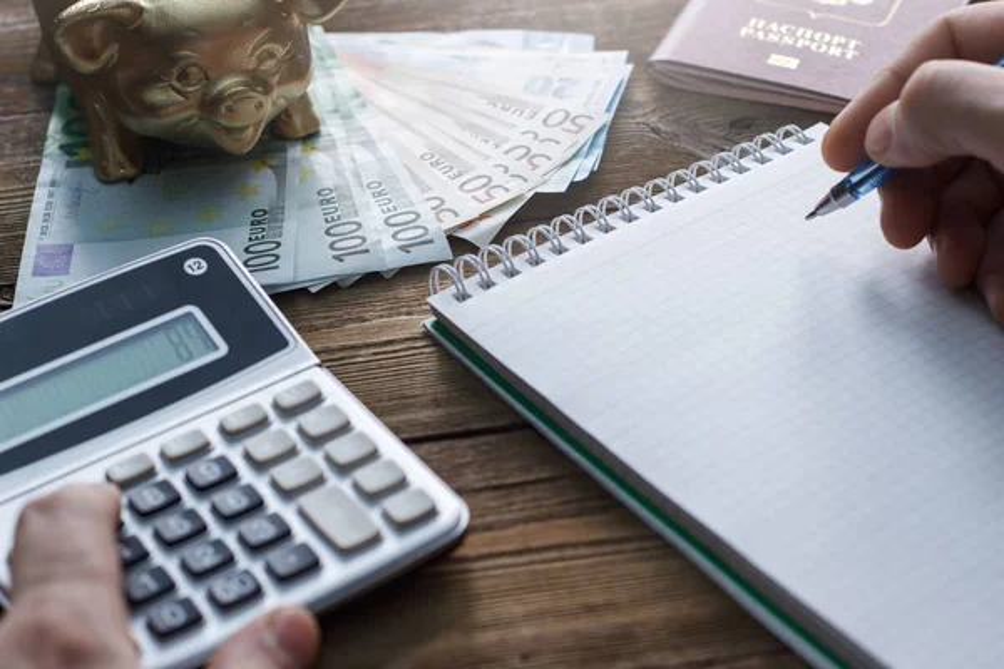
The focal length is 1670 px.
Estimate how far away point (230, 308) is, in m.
0.49
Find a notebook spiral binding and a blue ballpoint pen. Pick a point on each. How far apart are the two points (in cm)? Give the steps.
Notebook spiral binding: at (603, 213), depth ≈ 53.1 cm
Blue ballpoint pen: at (852, 188), depth ≈ 51.3 cm
Gap in the image plane ≈ 7.6 cm
Depth gap = 53.1 − 51.3 = 1.8 cm
Total distance = √(gap in the image plane² + depth gap²) = √(7.6² + 1.8²) = 7.8 cm
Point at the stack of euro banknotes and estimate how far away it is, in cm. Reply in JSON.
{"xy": [355, 171], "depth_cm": 58.8}
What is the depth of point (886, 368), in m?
0.47
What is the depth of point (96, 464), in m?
0.45
